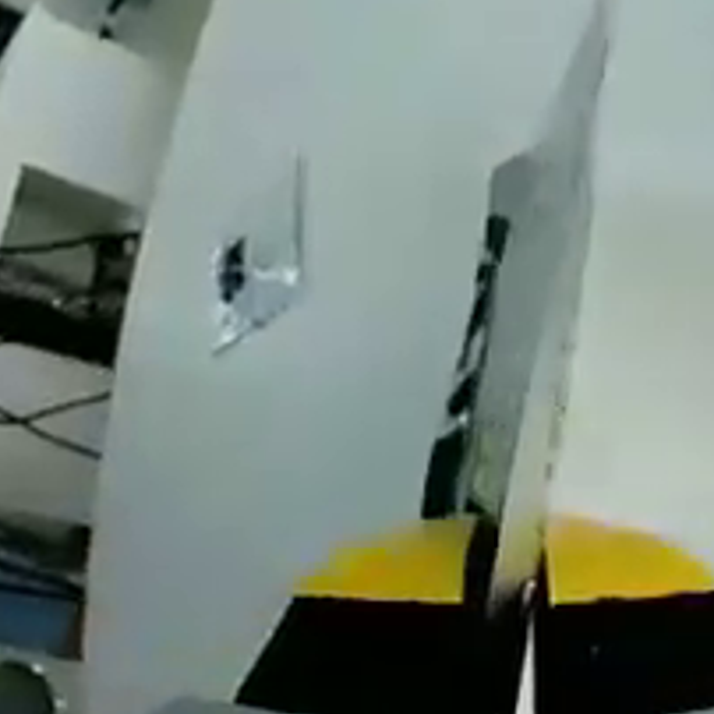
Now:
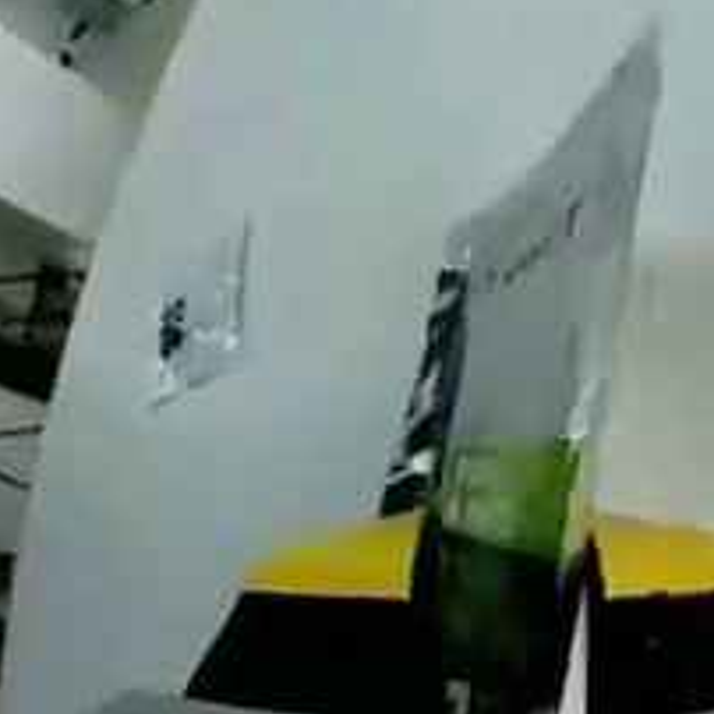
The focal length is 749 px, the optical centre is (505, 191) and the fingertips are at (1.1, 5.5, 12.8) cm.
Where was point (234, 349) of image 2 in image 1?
[295, 284]
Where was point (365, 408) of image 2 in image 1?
[414, 352]
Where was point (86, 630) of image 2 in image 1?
[163, 599]
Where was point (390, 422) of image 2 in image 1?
[438, 375]
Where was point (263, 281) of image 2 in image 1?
[320, 214]
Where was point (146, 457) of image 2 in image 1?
[211, 410]
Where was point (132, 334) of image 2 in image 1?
[190, 291]
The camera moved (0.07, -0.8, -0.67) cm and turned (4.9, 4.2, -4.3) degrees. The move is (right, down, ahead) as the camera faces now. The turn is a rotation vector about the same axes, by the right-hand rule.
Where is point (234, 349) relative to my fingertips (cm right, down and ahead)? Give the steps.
Match in image 1: (295, 284)
Lens distortion: too large to triangulate
Depth by eye: about 25.4 cm
Right of the camera: about -9.8 cm
Down from the camera: about 5.7 cm
Offset = (right, down, depth) - fingertips = (-9.8, 5.7, 25.4) - (1.1, 5.5, 12.8) = (-10.9, 0.2, 12.6) cm
Between the fingers? no
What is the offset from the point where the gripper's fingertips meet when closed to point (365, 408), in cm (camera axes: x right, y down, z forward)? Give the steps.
Match in image 1: (414, 352)
Lens distortion: too large to triangulate
Depth by eye: about 20.3 cm
Right of the camera: about -3.9 cm
Down from the camera: about 6.1 cm
Offset = (right, down, depth) - fingertips = (-3.9, 6.1, 20.3) - (1.1, 5.5, 12.8) = (-5.0, 0.6, 7.5) cm
Between the fingers? no
